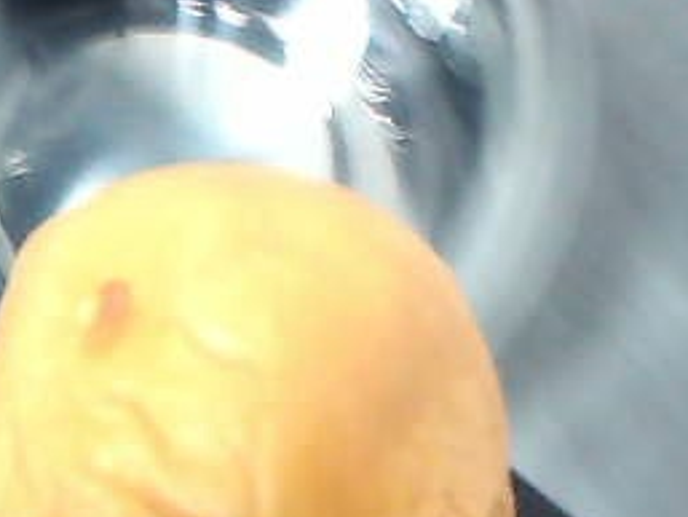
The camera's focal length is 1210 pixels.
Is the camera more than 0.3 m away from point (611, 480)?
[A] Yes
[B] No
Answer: A
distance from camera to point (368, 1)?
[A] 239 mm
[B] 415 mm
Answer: B
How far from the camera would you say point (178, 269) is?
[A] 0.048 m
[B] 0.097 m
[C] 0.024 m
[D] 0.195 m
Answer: B
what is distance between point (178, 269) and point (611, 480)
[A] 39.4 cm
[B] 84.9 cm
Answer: A
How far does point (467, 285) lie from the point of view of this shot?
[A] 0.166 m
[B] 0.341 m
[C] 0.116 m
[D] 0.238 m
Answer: B
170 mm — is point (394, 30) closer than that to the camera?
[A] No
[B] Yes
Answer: A
